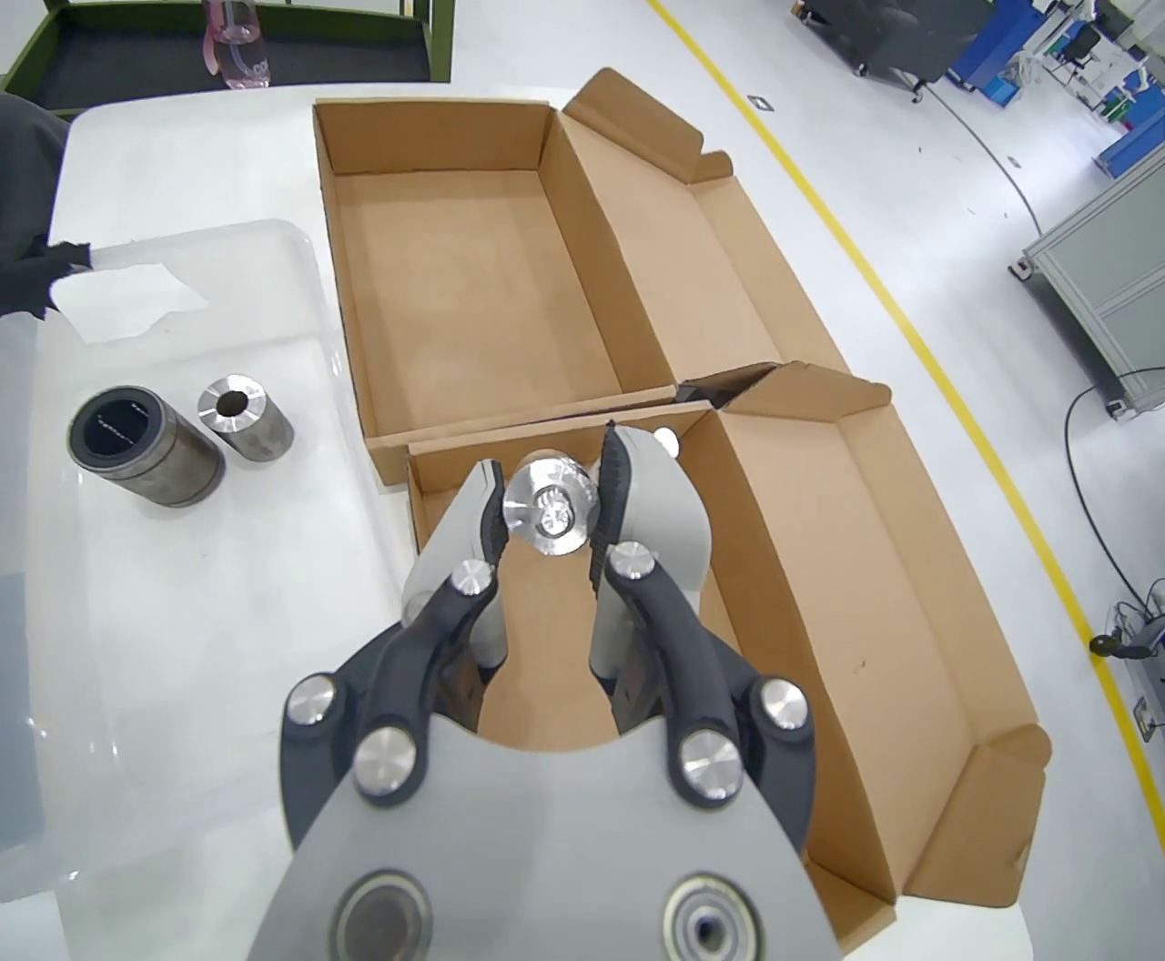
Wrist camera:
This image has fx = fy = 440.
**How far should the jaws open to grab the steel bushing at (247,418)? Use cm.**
3.7 centimeters

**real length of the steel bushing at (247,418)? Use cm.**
6.2 centimeters

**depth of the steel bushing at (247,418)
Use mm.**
259 millimeters

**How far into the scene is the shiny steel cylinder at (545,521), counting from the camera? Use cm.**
11.5 centimeters

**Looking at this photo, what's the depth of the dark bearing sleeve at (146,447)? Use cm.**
22.1 centimeters

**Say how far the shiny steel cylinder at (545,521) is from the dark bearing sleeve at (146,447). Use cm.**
24.5 centimeters

